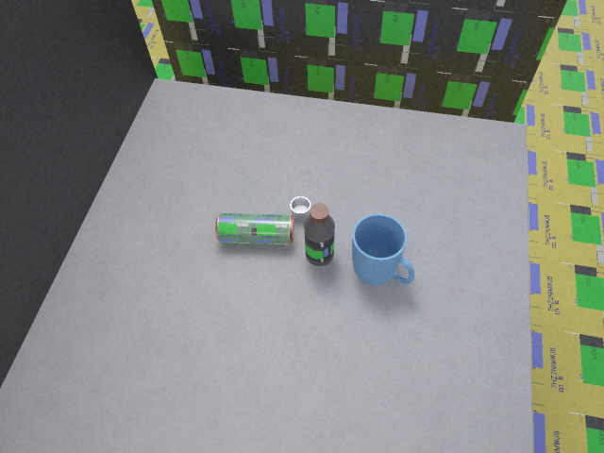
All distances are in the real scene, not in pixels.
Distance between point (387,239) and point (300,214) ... 0.16 metres
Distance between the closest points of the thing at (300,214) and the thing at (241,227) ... 0.01 metres
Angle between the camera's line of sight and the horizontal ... 58 deg
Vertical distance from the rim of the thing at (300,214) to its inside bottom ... 0.02 metres
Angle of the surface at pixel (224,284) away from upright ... 90 deg
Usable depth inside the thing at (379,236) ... 0.10 metres
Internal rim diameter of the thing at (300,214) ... 0.03 metres
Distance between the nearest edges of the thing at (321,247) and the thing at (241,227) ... 0.02 metres
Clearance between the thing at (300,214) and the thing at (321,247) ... 0.05 metres
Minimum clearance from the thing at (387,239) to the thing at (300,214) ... 0.11 metres
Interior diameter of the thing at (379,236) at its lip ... 0.08 metres
